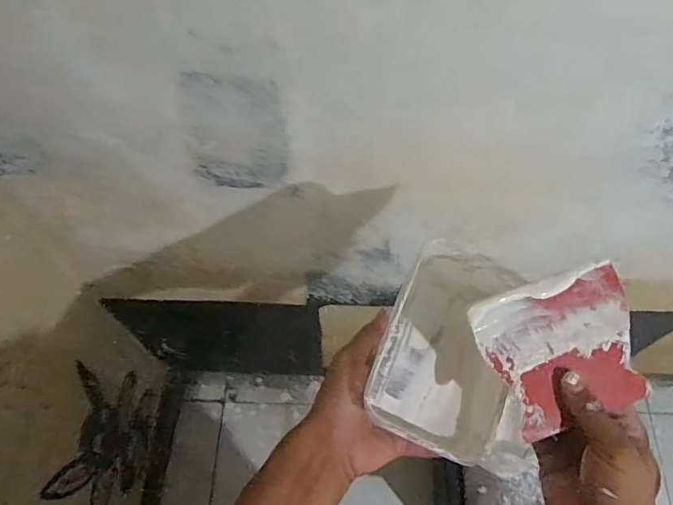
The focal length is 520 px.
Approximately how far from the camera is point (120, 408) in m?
1.092

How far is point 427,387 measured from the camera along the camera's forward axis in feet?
1.468

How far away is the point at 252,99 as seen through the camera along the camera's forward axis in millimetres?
561

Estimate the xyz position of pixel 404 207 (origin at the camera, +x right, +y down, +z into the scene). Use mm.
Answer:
(93, -60, 701)

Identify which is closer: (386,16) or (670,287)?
(386,16)

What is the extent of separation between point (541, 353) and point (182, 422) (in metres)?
1.169

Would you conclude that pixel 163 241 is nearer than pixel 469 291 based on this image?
No

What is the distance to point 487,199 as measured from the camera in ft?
2.213

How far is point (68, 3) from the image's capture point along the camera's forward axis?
0.492 meters

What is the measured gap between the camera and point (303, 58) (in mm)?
503

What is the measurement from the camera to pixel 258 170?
0.660 m

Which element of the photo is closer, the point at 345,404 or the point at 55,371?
the point at 345,404

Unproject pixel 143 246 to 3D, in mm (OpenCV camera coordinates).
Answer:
(-307, -10, 862)

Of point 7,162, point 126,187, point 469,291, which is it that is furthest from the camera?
point 126,187

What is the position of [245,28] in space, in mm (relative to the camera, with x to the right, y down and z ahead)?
(-80, -200, 473)

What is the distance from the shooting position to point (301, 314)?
1.445 m

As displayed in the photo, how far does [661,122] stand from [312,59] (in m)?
0.379

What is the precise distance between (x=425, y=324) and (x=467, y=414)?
0.278 ft

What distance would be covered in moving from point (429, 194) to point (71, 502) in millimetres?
796

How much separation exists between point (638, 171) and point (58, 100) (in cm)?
67.7

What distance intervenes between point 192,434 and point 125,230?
729 millimetres

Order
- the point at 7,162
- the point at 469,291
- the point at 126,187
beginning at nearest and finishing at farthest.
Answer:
the point at 469,291, the point at 7,162, the point at 126,187

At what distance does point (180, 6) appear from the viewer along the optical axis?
471 mm
